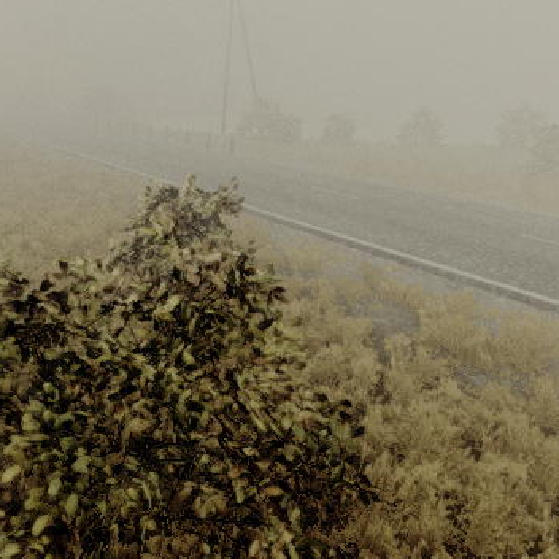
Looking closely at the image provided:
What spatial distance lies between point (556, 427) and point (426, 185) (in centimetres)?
1666

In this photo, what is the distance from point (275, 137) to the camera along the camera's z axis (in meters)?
33.2

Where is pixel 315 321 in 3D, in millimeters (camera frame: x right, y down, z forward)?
(568, 728, 9308)

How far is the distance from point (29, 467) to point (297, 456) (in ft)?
6.47

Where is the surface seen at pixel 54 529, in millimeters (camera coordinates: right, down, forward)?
(-1953, 2165, 4213)

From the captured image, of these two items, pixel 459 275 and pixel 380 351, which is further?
pixel 459 275

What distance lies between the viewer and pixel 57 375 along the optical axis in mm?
3553

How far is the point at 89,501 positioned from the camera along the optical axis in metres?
3.46

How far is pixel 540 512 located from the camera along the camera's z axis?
5690 mm

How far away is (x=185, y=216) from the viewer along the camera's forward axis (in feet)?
25.7

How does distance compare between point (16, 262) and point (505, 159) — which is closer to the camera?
point (16, 262)

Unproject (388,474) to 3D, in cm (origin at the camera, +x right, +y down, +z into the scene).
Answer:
(108, 201, 565)

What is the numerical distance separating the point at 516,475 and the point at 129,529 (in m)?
3.95

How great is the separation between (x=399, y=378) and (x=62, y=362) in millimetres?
4882

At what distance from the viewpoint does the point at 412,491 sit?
533 cm

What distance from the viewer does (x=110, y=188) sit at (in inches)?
680

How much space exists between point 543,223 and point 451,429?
11590 millimetres

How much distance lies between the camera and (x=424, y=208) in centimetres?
1684

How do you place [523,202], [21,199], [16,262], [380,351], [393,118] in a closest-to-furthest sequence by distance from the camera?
[380,351] < [16,262] < [21,199] < [523,202] < [393,118]

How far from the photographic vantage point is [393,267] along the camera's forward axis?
39.6 ft

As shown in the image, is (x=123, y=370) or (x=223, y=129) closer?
(x=123, y=370)

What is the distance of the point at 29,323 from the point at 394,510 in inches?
167

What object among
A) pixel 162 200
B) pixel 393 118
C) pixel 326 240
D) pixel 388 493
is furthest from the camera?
pixel 393 118
